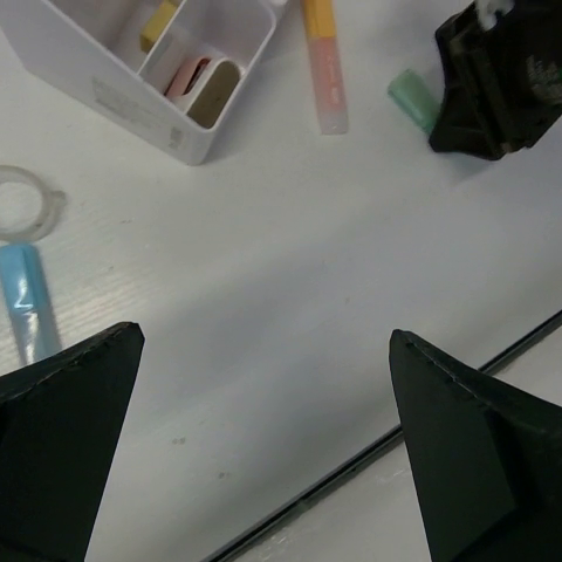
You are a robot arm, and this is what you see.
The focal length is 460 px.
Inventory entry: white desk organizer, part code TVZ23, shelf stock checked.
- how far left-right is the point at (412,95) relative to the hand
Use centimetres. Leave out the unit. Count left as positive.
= -11.2
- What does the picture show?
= A white tabletop seen between two dark gripper fingers, with a white compartment box, a ring-shaped item, a few colourful stick-like items and a black object around the edges.
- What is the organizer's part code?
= The part code is TVZ23.
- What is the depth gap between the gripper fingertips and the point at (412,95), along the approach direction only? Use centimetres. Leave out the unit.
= 28.0
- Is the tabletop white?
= Yes, the tabletop is white.
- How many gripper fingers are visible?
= Two fingers.
